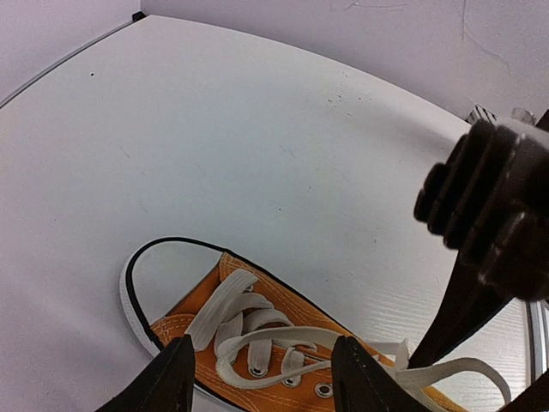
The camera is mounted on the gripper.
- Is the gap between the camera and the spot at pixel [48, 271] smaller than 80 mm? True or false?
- false
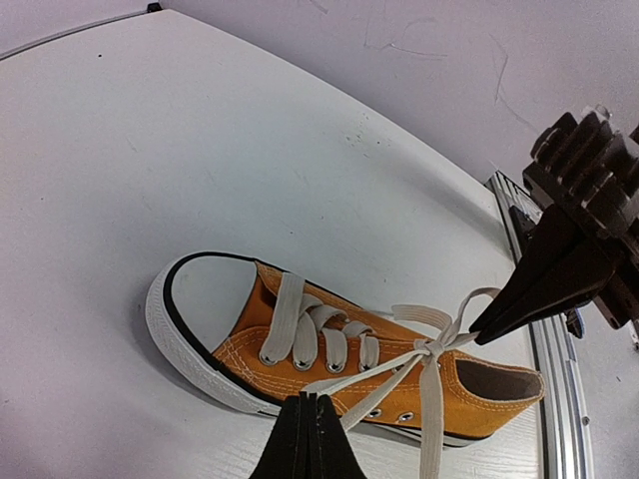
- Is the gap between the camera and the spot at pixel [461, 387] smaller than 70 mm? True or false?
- false
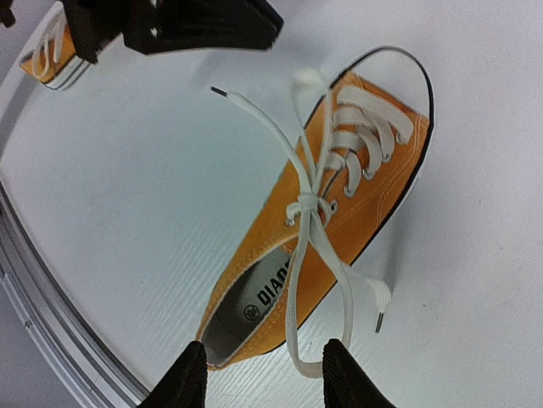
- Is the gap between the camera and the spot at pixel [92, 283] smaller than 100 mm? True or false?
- false
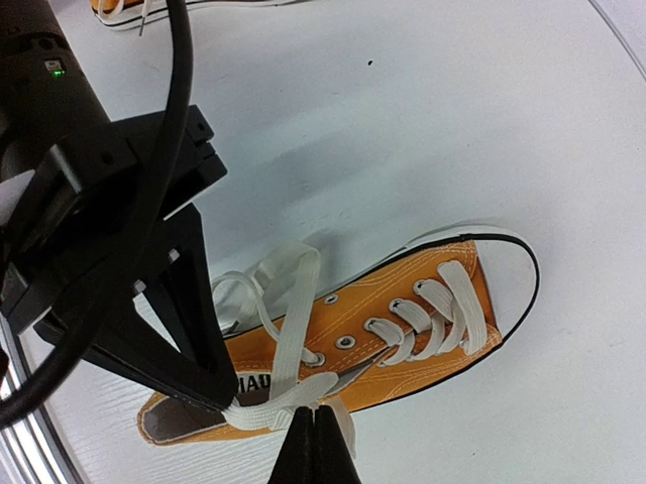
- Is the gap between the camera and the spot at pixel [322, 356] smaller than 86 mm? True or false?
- false
